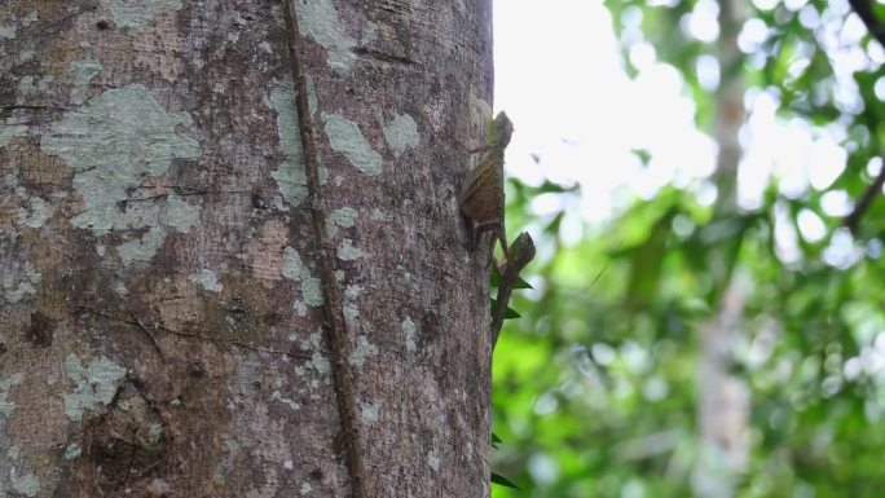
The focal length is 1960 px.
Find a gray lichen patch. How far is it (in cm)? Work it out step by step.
Location: (124, 166)
Endpoints: (102, 93), (152, 256)
Span in pixels = sqrt((152 - 102)^2 + (256 - 93)^2) = 170 px
Physical span ≈ 9.0 cm
Depth = focal length * physical span / span in pixels = 1960 * 9.0 / 170 = 103.8 cm
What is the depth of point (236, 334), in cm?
101.2
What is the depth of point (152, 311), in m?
1.01
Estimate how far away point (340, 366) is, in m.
1.03
